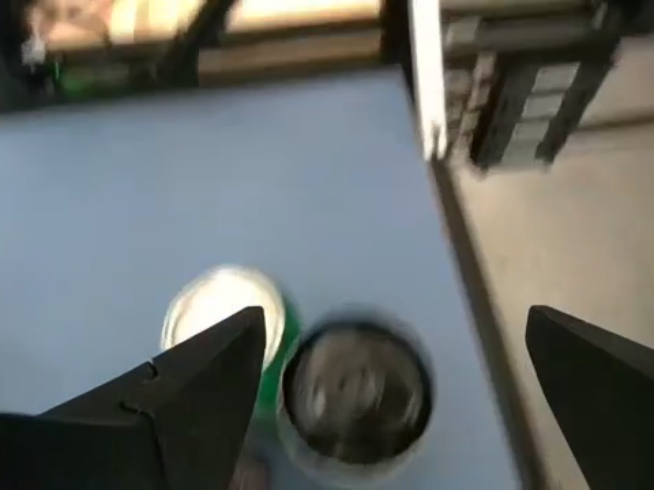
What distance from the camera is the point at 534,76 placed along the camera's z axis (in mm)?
472

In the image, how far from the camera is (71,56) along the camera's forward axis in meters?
0.445

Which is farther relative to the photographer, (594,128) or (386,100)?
(594,128)

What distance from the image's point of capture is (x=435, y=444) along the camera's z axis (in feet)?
0.902

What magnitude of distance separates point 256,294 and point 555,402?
13.9 cm

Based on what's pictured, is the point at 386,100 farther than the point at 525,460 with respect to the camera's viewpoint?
Yes

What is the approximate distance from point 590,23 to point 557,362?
1.565 ft

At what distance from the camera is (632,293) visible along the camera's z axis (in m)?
1.100

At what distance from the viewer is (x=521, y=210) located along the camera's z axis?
1242 millimetres

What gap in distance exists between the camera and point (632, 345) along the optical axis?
7.7cm

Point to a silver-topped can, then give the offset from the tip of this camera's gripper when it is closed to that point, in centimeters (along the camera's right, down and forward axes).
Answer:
(354,391), offset (-0.7, 3.1, 4.4)

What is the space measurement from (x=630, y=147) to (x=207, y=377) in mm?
1633

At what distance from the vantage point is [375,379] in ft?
0.504

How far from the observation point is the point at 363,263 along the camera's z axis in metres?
0.341

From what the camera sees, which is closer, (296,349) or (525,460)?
(296,349)

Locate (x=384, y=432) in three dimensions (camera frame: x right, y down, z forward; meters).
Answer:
(0.019, 0.062, 0.144)

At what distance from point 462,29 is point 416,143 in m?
0.134

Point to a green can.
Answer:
[224, 306]

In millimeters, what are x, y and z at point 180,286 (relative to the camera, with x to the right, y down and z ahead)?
(-110, 32, 342)
